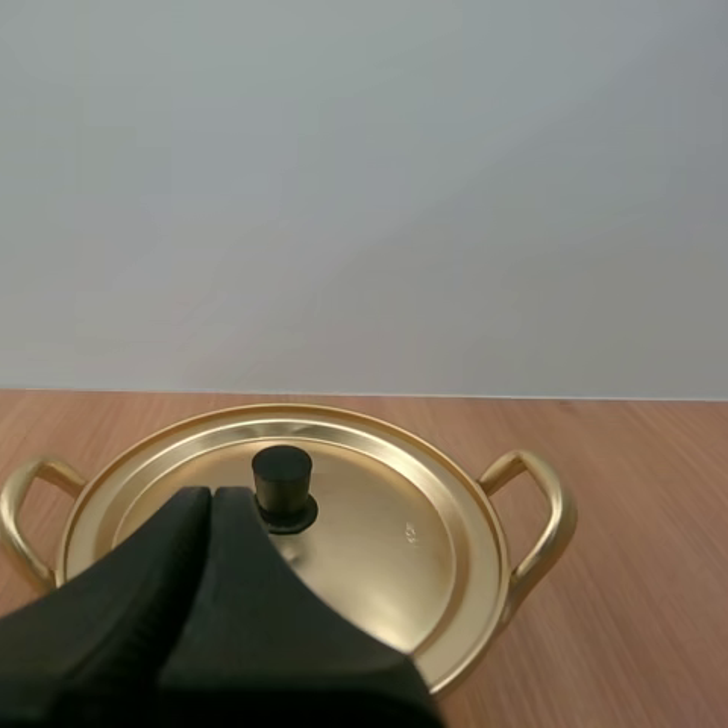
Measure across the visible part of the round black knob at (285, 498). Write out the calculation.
True size ≈ 3.2 cm
Endpoints: (280, 447), (289, 533)
Apparent size = √((289 - 280)² + (533 - 447)²) = 86 px
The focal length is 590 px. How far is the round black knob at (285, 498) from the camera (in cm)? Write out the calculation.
Depth = focal length × true size / apparent size = 590 × 3.2 / 86 = 22.0 cm
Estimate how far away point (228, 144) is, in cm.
36.2
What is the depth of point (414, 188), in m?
0.373
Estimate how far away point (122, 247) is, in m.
0.399
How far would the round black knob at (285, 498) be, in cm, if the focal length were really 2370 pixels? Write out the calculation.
Depth = focal length × true size / apparent size = 2370 × 3.2 / 86 = 88.2 cm
